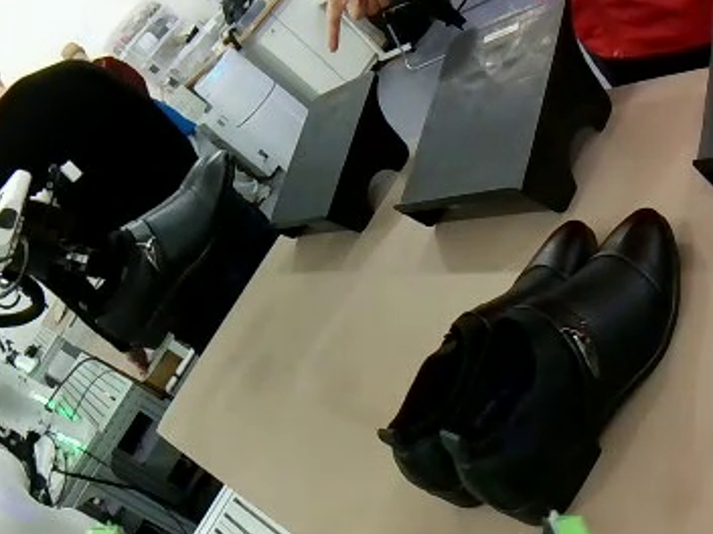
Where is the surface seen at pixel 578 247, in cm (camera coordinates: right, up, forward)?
(19.0, 1.9, 61.3)

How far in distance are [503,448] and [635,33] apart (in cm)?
68.8

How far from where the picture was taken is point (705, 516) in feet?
1.310

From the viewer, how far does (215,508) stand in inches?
45.63

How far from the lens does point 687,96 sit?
0.675 m

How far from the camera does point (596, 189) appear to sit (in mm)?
701

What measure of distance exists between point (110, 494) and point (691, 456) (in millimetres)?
1857

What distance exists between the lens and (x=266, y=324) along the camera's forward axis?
1.114 m

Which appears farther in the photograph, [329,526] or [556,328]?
[329,526]

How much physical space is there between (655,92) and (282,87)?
11.279 feet

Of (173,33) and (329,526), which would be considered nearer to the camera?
(329,526)

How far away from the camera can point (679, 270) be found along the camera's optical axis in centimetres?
53.9

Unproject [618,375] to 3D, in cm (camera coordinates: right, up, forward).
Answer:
(18.5, -7.3, 49.0)

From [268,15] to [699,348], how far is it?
12.058 feet

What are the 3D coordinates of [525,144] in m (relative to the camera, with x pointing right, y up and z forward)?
(0.166, 0.122, 0.703)

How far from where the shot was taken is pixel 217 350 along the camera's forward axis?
121.1 centimetres

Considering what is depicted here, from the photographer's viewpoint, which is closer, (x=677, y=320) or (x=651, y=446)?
(x=651, y=446)

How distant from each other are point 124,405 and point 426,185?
4.921 ft

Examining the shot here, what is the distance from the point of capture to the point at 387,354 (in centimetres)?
79.9

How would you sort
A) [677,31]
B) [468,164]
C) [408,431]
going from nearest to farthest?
[408,431] → [468,164] → [677,31]

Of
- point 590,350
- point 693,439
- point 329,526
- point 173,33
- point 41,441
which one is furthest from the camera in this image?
point 173,33

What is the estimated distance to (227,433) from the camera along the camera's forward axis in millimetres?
981

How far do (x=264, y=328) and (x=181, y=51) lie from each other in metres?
3.707
